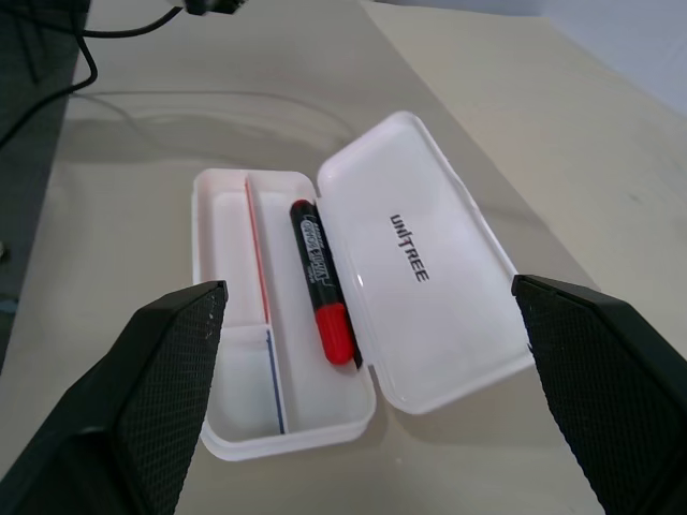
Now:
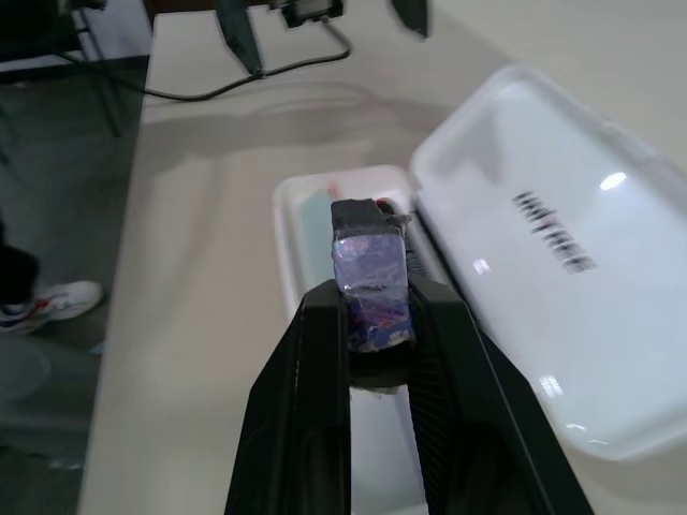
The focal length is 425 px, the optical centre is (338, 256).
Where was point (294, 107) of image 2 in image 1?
[227, 104]
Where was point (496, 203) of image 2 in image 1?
[375, 219]
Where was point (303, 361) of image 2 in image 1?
on the gripper
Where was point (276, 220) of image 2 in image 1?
[194, 207]
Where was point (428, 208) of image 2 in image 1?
[321, 214]
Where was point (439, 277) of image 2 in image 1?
[323, 272]
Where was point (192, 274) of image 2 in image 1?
[112, 244]
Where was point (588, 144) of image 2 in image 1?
[444, 185]
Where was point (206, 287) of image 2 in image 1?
[124, 257]
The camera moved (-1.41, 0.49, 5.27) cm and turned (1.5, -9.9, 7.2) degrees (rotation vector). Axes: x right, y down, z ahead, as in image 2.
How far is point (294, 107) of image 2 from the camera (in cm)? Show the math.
Same point in image 1: (227, 104)
Lens distortion: small
Without the rotation = (227, 104) rotated by (-1.5, 9.9, -7.2) degrees = (287, 131)
Disparity in y = 131 − 107 = 24 px
Pixels from centre = 131 − 256 = -125 px
Depth = (focal length × move down − pixels from centre × move ahead) / disparity = (425 × 0.49 − (-125) × 5.27) / 24 = (208.25 − (-658.75)) / 24 = 867 / 24 = 36.1 cm
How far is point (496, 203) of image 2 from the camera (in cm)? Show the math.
Same point in image 1: (375, 219)
Lens distortion: small
Without the rotation = (375, 219) rotated by (-1.5, 9.9, -7.2) degrees = (446, 220)
Disparity in x = 446 − 496 = -50 px
Pixels from centre = 446 − 338 = 108 px
Depth = (focal length × move right − pixels from centre × move ahead) / disparity = (425 × (-1.41) − 108 × 5.27) / (-50) = (-599.25 − 569.16) / (-50) = -1168.41 / (-50) = 23.4 cm
